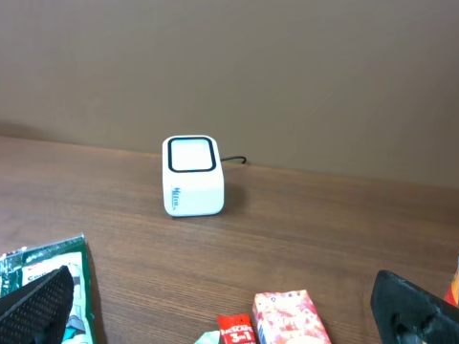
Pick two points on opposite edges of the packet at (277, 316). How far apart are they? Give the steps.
Physical span ≈ 5.6 cm
Endpoints: (254, 316), (317, 316)
Apparent span = 317 - 254 = 63 px
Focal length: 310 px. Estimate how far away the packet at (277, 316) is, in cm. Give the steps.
Distance from the camera = focal length * physical span / apparent span = 310 * 5.6 / 63 = 27.6 cm
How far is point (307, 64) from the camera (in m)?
0.543
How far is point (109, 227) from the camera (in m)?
0.433
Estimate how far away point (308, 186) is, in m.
0.562
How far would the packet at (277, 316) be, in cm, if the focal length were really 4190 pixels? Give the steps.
Distance from the camera = focal length * physical span / apparent span = 4190 * 5.6 / 63 = 372.4 cm
